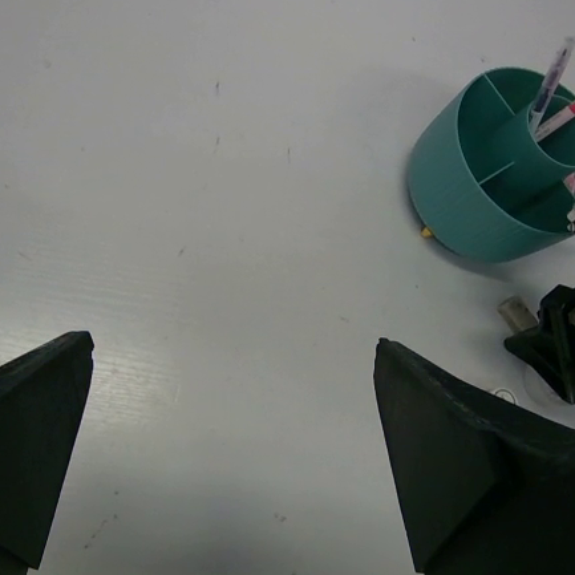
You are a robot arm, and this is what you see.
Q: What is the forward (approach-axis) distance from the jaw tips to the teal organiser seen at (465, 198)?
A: about 22.6 centimeters
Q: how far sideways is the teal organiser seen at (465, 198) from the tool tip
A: 16.8 centimeters to the right
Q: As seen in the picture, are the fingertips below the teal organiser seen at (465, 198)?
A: yes
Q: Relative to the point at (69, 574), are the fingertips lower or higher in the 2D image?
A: higher
